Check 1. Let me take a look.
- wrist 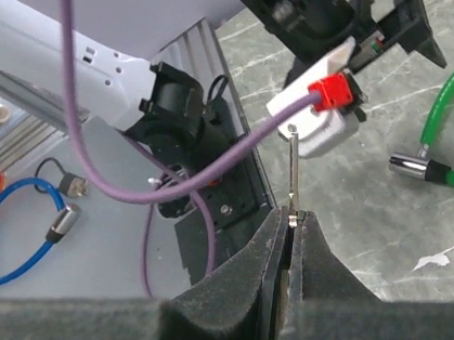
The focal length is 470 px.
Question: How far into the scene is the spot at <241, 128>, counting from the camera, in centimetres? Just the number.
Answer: 61.9

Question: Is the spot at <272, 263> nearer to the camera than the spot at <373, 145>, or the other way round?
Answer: spot at <272, 263>

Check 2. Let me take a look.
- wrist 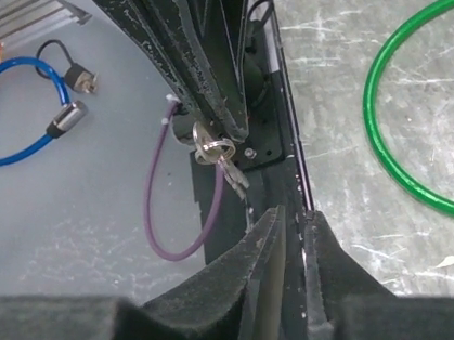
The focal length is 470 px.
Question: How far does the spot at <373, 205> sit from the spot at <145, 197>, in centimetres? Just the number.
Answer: 27.4

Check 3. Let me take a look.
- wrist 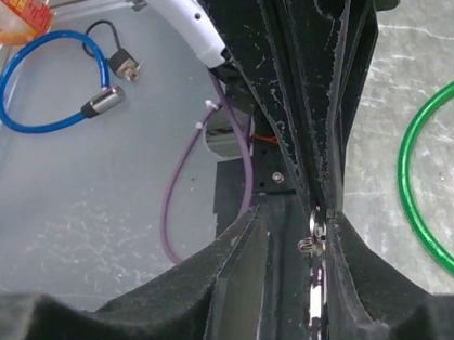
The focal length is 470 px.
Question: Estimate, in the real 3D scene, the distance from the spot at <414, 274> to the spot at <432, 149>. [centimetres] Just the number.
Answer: 13.5

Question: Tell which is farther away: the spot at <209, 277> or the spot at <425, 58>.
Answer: spot at <425, 58>

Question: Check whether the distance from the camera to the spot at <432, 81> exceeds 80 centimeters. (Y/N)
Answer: N

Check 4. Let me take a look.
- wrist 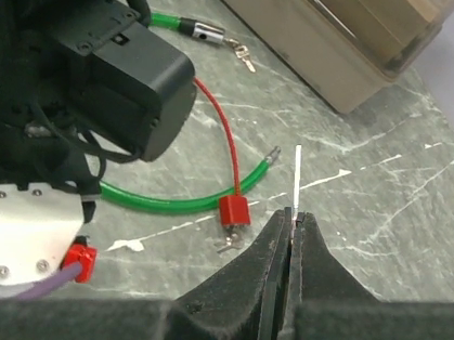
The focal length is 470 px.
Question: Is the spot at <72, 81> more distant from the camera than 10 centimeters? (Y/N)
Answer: Y

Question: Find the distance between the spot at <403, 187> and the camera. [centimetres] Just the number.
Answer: 65.0

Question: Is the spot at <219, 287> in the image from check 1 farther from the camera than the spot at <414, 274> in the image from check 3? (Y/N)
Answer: N

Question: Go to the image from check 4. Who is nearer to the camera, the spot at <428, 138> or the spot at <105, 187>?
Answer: spot at <105, 187>

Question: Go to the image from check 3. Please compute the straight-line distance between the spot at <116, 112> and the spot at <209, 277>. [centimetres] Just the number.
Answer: 61.9

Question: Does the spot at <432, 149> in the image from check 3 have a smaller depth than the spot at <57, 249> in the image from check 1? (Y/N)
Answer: Y

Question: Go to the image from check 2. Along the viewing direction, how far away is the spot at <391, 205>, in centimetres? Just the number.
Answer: 43.5

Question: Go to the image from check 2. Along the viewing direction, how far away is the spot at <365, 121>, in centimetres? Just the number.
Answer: 47.3

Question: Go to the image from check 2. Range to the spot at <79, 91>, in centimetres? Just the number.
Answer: 71.3

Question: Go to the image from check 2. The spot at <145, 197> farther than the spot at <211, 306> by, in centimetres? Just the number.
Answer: 50.6

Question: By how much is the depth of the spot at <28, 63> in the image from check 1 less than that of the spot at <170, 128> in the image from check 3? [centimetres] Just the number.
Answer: 17.9

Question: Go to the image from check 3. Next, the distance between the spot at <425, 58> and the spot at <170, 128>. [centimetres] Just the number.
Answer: 33.0

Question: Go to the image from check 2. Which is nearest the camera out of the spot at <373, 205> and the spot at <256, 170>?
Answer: spot at <373, 205>

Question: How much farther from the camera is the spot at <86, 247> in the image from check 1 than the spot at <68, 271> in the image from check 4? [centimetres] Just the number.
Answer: 38.3

